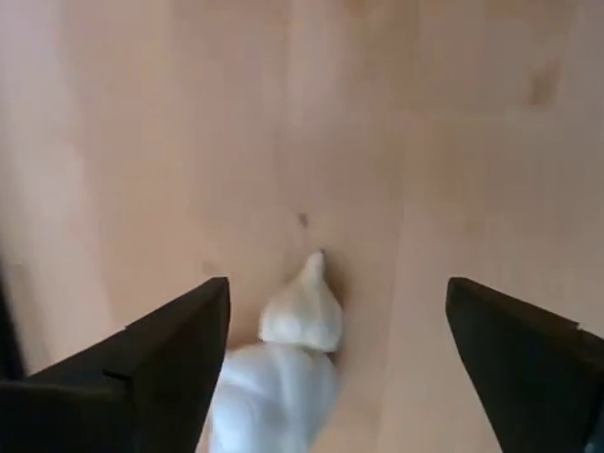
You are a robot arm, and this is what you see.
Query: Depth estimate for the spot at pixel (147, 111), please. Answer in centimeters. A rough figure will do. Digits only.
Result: 17
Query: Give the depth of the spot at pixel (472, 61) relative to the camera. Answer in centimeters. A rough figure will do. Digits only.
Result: 13
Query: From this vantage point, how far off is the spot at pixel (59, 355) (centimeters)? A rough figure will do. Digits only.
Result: 23
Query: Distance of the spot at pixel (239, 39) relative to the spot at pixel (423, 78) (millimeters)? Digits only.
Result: 68
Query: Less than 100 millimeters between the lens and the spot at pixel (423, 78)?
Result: nope
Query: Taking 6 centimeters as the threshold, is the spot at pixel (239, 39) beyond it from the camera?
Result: yep
